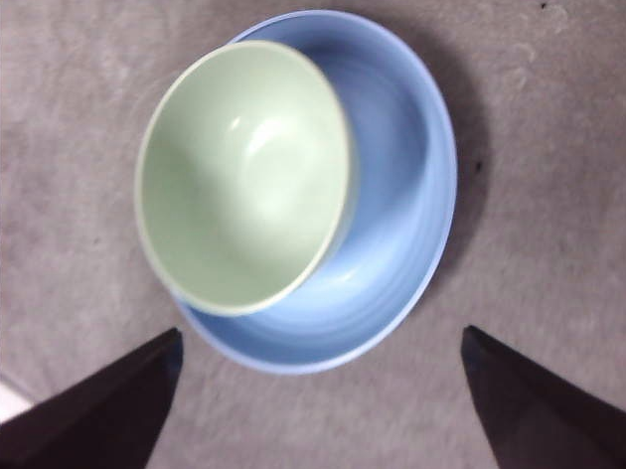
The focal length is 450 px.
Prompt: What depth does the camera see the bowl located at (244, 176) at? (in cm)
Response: 29.0 centimeters

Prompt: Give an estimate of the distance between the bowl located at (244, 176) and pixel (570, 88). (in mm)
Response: 186 millimeters

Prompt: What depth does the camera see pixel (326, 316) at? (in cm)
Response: 25.8 centimeters

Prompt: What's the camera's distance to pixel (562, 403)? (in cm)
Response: 8.1 centimeters

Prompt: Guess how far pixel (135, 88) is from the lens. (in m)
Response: 0.354 meters

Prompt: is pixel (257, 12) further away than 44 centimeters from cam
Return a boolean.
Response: false

